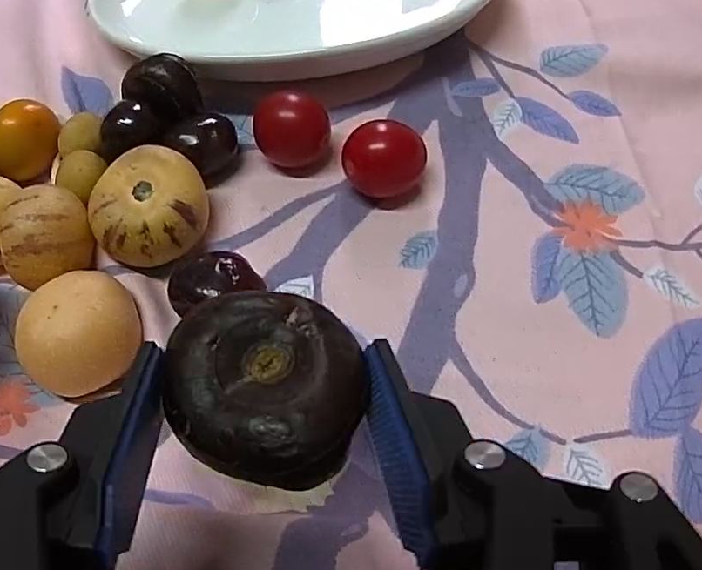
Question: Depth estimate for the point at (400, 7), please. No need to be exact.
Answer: 11 in

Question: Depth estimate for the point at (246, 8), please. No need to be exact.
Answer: 11 in

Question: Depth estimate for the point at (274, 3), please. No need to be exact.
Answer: 11 in

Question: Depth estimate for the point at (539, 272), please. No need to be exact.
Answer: 7 in

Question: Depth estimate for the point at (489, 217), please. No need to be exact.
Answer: 8 in

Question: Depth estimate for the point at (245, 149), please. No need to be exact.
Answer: 9 in

